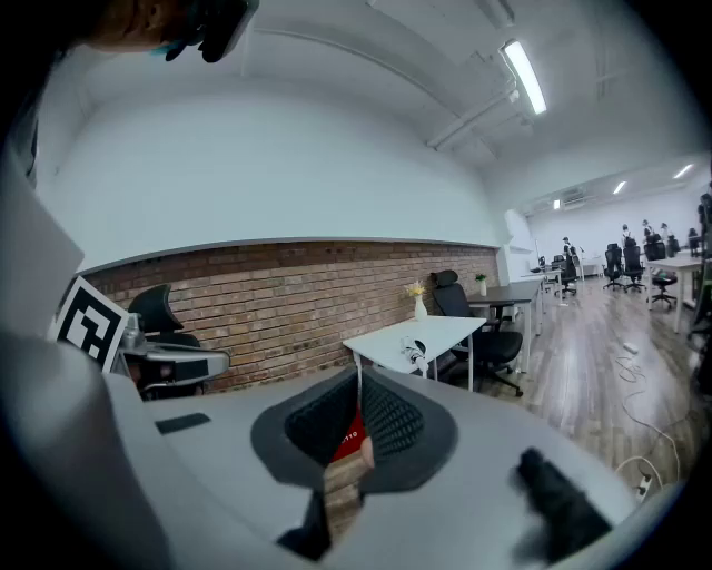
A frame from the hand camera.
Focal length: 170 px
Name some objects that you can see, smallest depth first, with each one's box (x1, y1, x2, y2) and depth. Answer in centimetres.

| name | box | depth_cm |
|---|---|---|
| white table | [344, 315, 486, 392] | 91.0 |
| black office chair | [432, 271, 523, 396] | 102.1 |
| white vase | [415, 295, 427, 321] | 128.0 |

